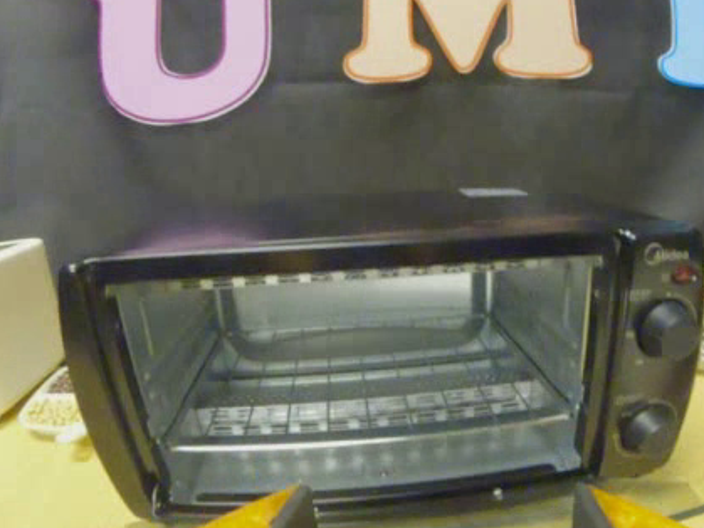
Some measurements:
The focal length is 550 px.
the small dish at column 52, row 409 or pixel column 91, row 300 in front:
pixel column 91, row 300
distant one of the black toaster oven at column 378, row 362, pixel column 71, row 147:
pixel column 71, row 147
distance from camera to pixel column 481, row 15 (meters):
0.66
